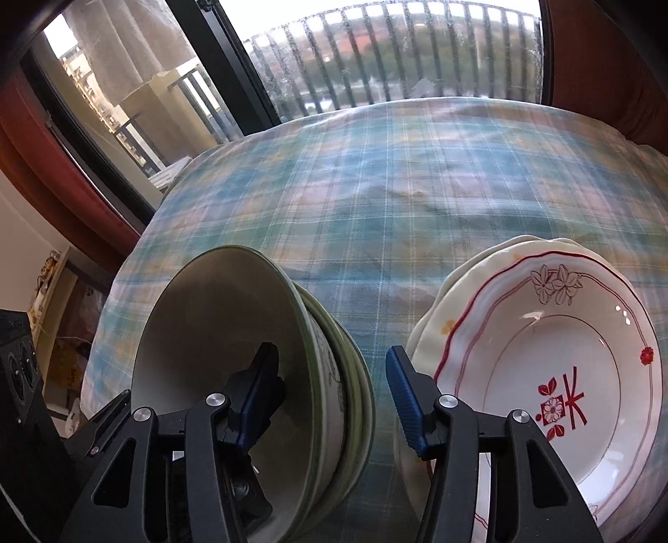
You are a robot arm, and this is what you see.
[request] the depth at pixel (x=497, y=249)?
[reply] 5.5 in.
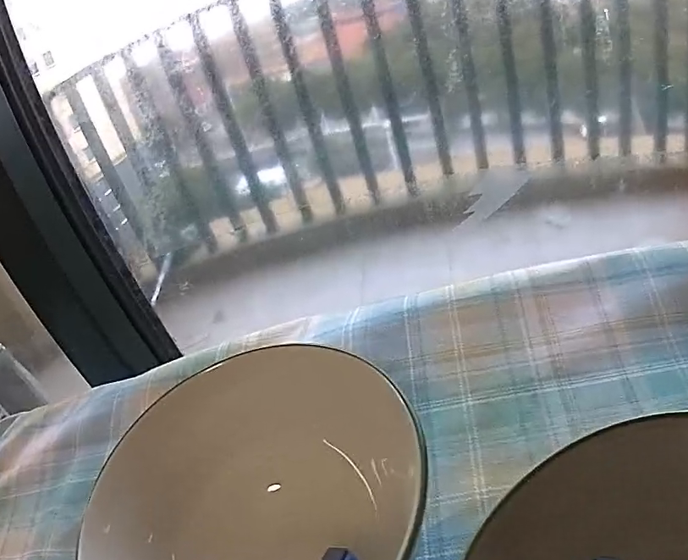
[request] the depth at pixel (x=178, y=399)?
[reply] 7.6 in.
